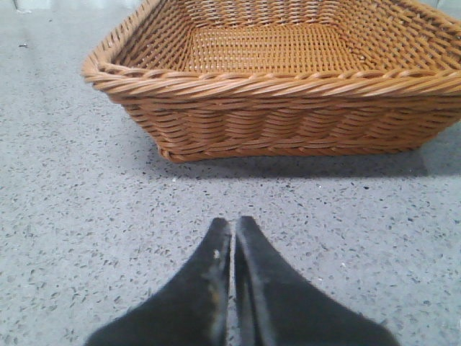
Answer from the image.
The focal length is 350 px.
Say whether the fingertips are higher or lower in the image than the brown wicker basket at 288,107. Lower.
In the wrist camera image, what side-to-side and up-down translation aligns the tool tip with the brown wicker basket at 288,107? 31 millimeters right / 32 millimeters up.
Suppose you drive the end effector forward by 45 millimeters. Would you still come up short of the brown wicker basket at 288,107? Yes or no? Yes.
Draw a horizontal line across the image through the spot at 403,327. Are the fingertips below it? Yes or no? No.
